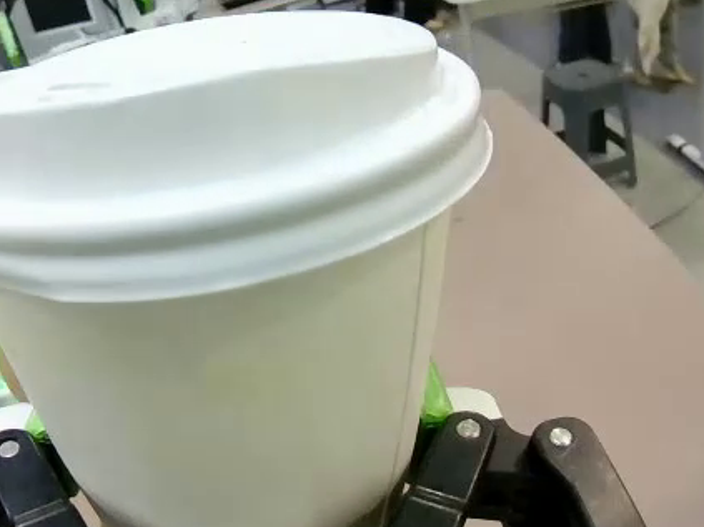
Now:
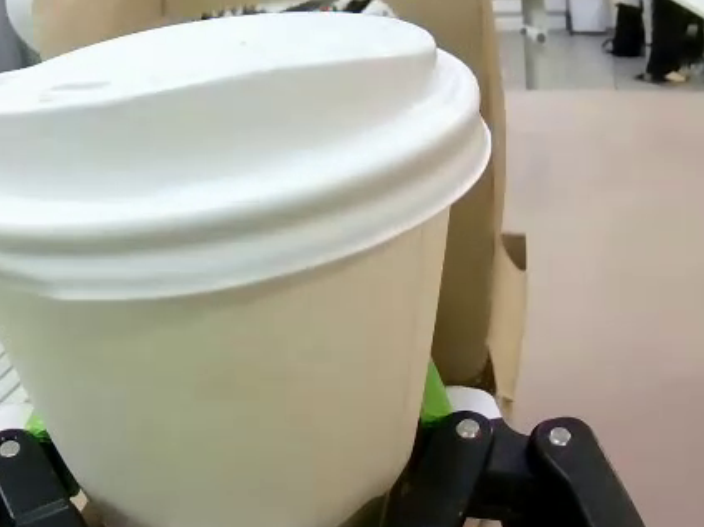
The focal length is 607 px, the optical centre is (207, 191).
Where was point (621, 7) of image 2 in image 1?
out of view
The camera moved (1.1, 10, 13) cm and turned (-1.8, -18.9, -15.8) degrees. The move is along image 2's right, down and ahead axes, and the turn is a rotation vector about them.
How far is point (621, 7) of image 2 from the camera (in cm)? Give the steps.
In image 1: out of view, so can't triangulate
Estimated depth ~ 420.6 cm
